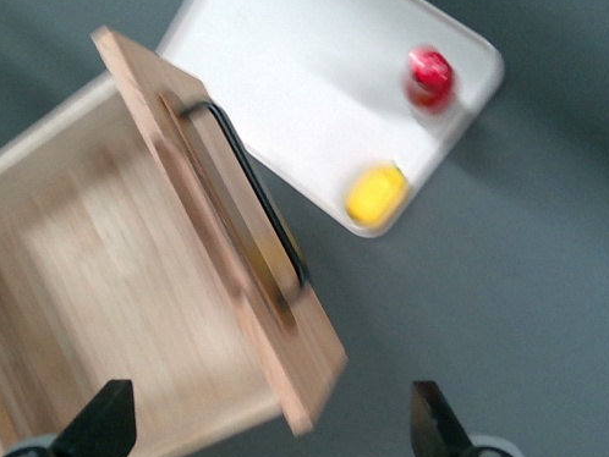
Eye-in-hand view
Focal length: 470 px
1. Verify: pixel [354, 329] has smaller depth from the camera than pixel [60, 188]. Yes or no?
no
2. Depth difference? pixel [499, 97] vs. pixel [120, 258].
120 mm
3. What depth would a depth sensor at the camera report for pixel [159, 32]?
631 mm
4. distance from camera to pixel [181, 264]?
407 mm
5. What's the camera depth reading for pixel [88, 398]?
440 mm
